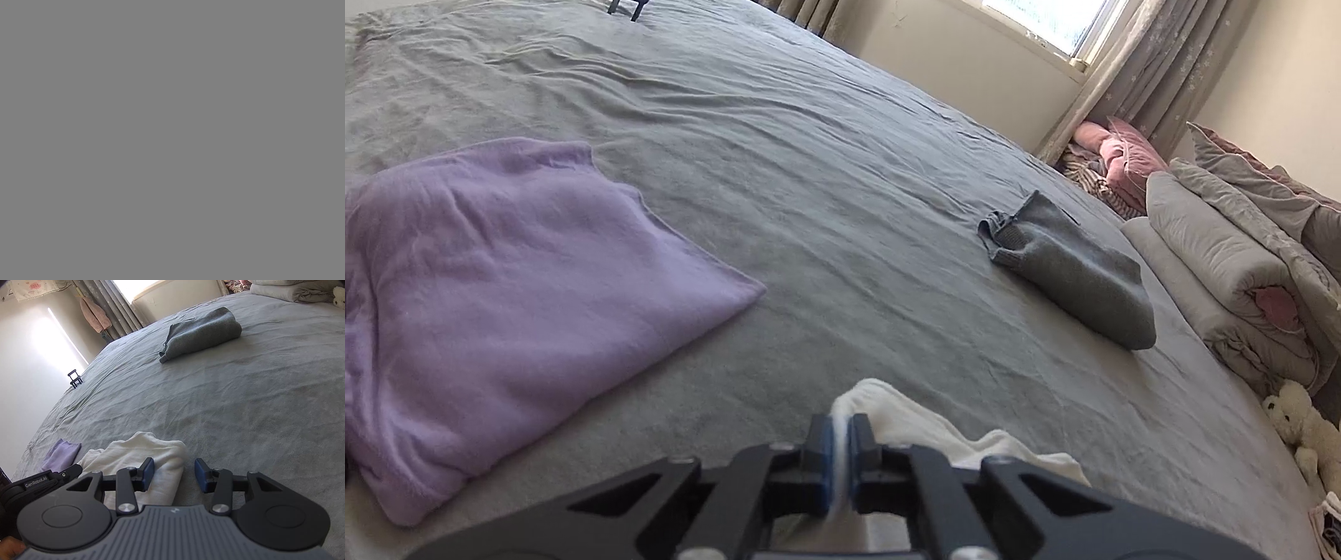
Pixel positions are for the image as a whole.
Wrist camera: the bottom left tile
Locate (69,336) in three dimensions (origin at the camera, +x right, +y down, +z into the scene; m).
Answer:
(-1.478, -1.224, 1.676)

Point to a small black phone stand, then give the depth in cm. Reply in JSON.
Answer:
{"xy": [75, 378], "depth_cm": 89.6}

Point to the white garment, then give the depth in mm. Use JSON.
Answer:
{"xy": [138, 452], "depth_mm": 166}

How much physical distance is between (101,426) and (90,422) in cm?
7.1

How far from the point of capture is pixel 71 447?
314mm

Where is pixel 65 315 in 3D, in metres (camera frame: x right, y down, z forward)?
(-1.599, -1.580, 1.550)

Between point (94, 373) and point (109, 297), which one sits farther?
point (109, 297)

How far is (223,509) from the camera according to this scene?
56 mm

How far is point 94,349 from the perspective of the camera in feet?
6.93

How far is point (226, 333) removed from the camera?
31.9cm

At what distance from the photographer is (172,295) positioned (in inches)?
72.05

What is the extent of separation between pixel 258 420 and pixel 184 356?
0.27 metres

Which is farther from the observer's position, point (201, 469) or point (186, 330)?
point (186, 330)

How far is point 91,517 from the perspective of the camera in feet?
0.16

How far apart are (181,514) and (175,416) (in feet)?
0.60

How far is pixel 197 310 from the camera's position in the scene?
0.82 m

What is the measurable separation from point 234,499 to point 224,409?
121mm

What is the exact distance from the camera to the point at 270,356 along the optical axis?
22.7 cm

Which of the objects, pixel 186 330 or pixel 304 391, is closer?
pixel 304 391
